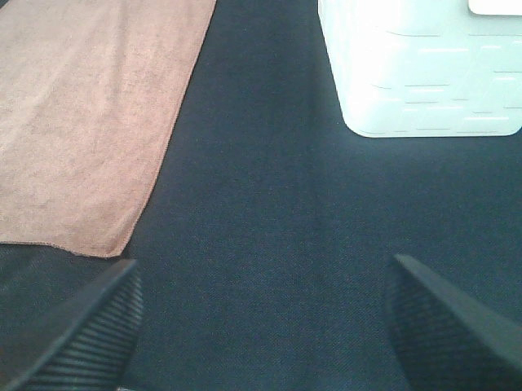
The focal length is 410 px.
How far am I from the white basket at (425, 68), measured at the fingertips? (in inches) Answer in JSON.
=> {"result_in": 13.2}
